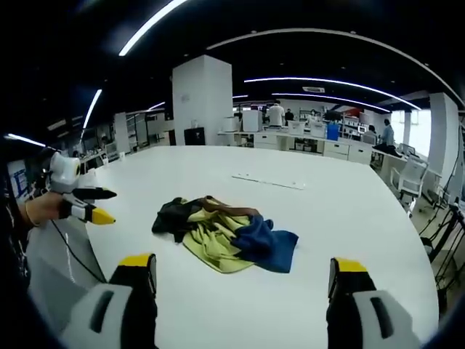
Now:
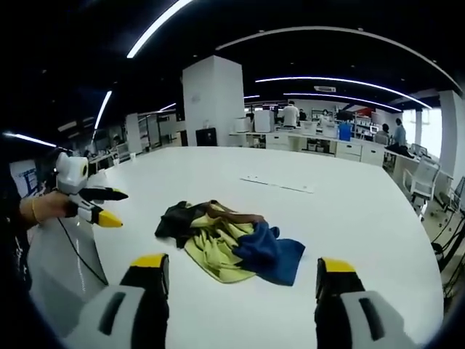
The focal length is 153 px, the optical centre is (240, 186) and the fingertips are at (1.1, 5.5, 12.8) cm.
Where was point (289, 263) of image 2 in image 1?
[285, 252]
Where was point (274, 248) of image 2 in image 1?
[269, 238]
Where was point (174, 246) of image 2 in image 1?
[172, 241]
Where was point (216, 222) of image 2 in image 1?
[212, 216]
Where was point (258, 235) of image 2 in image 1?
[254, 226]
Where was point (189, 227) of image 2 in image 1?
[187, 221]
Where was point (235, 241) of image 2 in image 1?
[233, 232]
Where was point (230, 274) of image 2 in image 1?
[230, 264]
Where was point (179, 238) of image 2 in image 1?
[177, 233]
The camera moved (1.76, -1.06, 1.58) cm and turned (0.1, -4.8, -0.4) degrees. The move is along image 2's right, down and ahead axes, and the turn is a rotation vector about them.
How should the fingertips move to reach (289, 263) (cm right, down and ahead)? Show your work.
Match in image 1: (285, 252)
Lens distortion: too large to triangulate
Depth ≈ 23.0 cm
Right of the camera ≈ 8.5 cm
Down from the camera ≈ 13.2 cm
Offset = (right, down, depth) - fingertips = (8.5, 13.2, 23.0) - (1.1, 5.5, 12.8) = (7.4, 7.7, 10.2) cm
Is that point where the fingertips would close? no
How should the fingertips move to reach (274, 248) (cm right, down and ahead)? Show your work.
Match in image 1: (269, 238)
Lens distortion: small
With the camera's turn undone = (269, 238) rotated by (-0.1, 4.8, 0.4) degrees = (282, 240)
Parallax in x = 282 - 274 = 8 px, too small to triangulate
Depth ≈ 24.0 cm
Right of the camera ≈ 5.8 cm
Down from the camera ≈ 10.4 cm
Offset = (right, down, depth) - fingertips = (5.8, 10.4, 24.0) - (1.1, 5.5, 12.8) = (4.7, 4.9, 11.2) cm
Is that point where the fingertips would close? no
